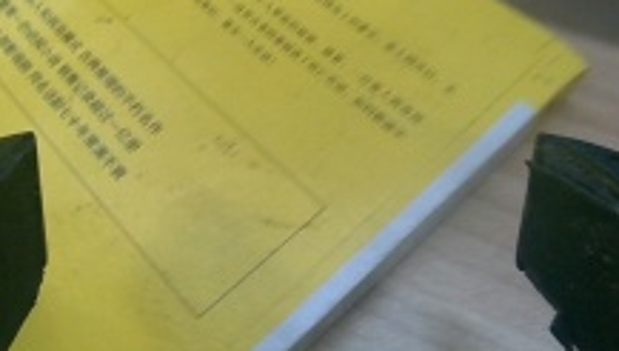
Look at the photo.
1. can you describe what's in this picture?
a yellow book or booklet with dark printed text, which looks like chinese characters, lies on a light wood-look surface. a pale grey-white strip runs along one of its edges, and thin lines form a box on the cover. two dark gripper fingers show at the left and right sides, and the image is a bit blurry.
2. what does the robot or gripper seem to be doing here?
probably reaching to pick up a book
3. Please determine how far apart the book seen at (95, 75) and pixel (397, 124) are. In cm, please.
approx. 7.1 centimeters
4. Give me the range from the camera to the book seen at (95, 75). In cm, please.
approx. 14.1 centimeters
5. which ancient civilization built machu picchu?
the inca built machu picchu in the 15th century.
6. Could you estimate how far pixel (300, 249) is from the camera (cm)?
approx. 12.3 centimeters
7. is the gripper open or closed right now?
it's open, with the two fingers well apart.
